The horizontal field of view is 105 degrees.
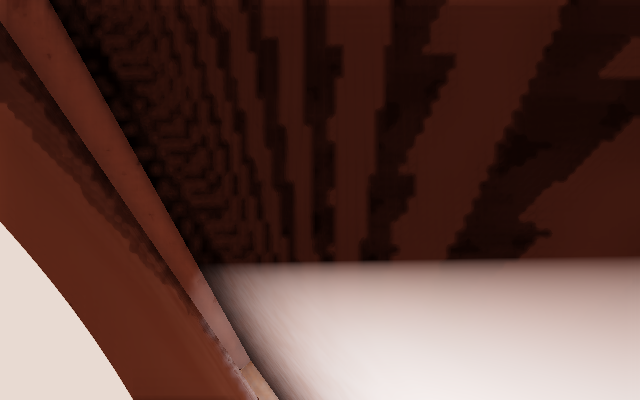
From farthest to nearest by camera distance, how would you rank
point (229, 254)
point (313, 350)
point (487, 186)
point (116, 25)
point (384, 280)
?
point (229, 254) → point (313, 350) → point (116, 25) → point (384, 280) → point (487, 186)

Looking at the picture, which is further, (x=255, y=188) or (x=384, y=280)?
(x=255, y=188)

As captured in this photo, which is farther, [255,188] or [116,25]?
[116,25]

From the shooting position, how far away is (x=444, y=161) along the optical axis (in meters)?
0.078

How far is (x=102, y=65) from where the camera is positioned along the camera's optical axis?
1.301ft

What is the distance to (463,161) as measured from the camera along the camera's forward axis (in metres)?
0.074

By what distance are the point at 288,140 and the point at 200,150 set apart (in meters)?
0.156

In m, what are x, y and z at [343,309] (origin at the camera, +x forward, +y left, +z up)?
(0.187, -0.018, -0.082)

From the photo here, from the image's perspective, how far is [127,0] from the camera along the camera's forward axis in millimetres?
197

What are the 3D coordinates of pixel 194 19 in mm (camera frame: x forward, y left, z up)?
(141, 71, 102)

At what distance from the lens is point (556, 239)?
67mm

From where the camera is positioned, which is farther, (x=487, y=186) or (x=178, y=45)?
(x=178, y=45)

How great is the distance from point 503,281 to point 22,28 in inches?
30.68

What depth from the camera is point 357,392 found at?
0.265 m

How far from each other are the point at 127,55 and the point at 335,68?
0.300m

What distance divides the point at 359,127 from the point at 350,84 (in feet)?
0.051

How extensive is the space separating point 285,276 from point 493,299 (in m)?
0.191

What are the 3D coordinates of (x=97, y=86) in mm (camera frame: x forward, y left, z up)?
(553, 493, 252)

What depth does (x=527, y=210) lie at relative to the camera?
68 millimetres

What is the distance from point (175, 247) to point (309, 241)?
2.835 ft

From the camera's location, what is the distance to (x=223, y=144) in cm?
19.9

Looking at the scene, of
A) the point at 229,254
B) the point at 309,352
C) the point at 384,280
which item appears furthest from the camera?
the point at 229,254

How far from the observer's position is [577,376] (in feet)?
0.266
